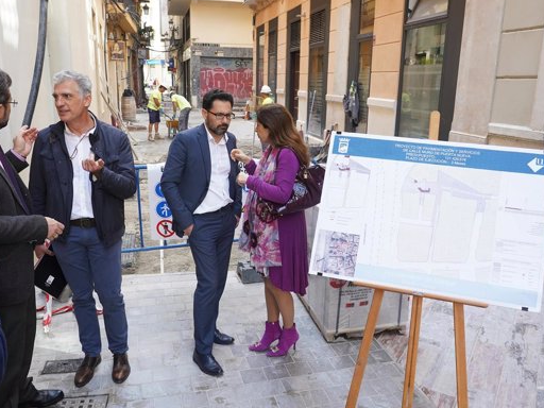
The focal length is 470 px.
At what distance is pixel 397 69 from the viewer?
8.46 m

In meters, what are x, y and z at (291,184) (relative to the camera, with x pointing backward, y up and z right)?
(-3.01, 0.13, 0.13)

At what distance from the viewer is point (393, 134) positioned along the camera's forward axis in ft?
28.0

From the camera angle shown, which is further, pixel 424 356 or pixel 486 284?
pixel 424 356

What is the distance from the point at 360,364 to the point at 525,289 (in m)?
0.86

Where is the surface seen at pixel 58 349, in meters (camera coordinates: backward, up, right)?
(-3.49, -1.08, -1.59)

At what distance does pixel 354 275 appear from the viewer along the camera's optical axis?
234 centimetres

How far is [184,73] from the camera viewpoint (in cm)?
3735

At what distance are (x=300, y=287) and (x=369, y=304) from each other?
0.77m

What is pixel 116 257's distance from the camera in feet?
9.99

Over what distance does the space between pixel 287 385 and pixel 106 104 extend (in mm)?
9897

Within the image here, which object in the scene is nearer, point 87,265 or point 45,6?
point 87,265

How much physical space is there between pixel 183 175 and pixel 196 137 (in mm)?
272

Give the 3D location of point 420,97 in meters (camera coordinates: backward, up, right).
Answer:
(-7.83, 1.78, 2.47)

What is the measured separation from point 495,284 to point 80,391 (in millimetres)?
2564

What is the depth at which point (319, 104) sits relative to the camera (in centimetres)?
1297

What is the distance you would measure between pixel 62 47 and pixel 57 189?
14.3ft

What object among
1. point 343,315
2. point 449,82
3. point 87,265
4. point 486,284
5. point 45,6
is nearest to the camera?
point 486,284

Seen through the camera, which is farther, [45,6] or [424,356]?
[45,6]

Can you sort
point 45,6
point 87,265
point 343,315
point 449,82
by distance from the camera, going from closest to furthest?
point 87,265, point 343,315, point 45,6, point 449,82

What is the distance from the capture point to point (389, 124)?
8827 mm

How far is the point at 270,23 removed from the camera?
59.9 ft

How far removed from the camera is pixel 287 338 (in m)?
3.40
